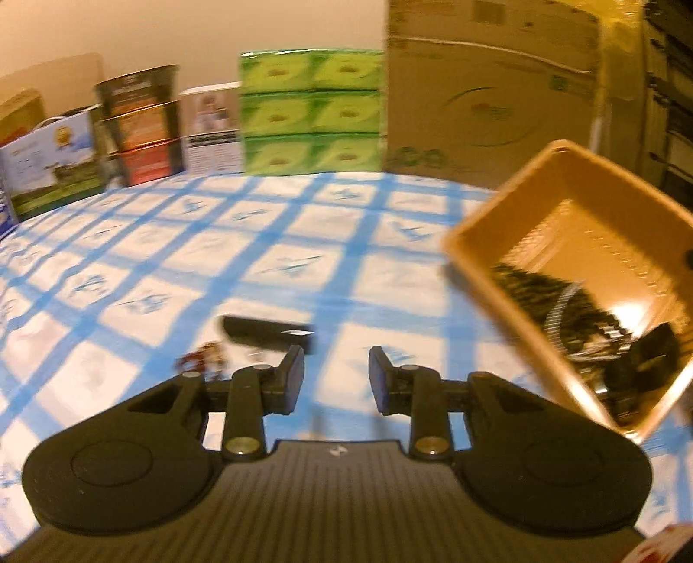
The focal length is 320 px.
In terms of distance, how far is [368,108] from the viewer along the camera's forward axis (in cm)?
53.5

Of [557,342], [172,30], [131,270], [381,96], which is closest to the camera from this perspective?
[557,342]

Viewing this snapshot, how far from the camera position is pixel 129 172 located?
0.580 m

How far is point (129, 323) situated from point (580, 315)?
0.418 metres

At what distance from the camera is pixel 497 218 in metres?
0.309

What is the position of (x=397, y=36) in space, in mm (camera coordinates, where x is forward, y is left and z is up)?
(436, -102, 408)

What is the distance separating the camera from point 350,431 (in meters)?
0.192

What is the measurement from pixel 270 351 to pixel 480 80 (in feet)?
1.711

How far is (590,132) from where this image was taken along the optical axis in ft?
1.344

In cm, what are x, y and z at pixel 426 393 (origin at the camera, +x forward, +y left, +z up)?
(8.3, -2.5, -3.3)

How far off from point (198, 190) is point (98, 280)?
0.270 meters

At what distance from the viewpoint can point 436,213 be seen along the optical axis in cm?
45.1

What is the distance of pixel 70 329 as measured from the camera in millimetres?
244

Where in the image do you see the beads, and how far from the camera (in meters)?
(542,286), 0.268 meters

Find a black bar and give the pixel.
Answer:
[267, 331]

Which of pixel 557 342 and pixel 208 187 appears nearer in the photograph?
pixel 557 342

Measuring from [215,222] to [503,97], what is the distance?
510mm

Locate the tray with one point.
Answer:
(477,260)

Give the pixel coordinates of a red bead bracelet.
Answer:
[204,357]

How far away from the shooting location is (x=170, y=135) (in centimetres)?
58.2

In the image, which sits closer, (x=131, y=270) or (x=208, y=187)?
(x=131, y=270)
